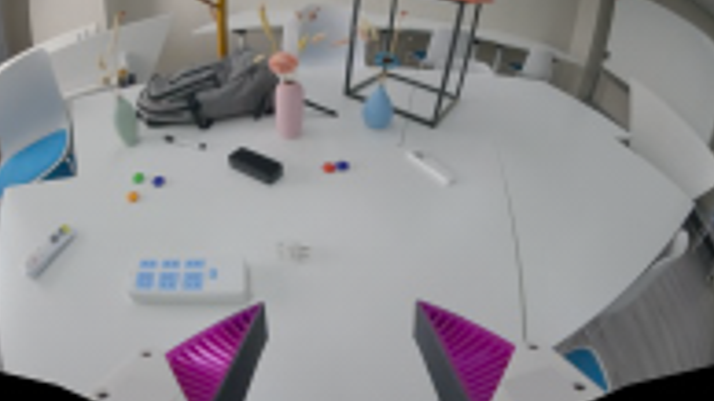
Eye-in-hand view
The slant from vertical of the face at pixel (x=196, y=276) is 90°.
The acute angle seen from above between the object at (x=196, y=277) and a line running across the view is 13°.
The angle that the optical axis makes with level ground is 41°.
